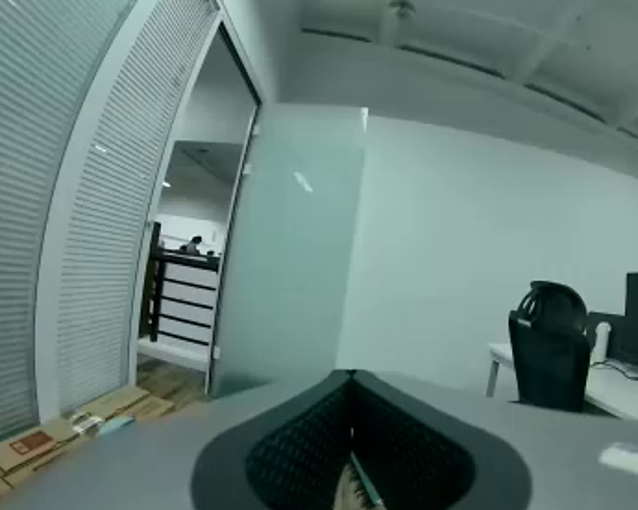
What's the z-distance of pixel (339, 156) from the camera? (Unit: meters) About 2.035 m
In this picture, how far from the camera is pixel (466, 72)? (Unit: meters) About 2.364 m
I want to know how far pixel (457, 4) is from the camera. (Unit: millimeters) About 1389 mm
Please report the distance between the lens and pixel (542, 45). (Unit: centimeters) About 169.2 cm
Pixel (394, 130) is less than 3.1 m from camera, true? Yes
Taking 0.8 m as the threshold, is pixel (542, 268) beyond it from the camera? Yes
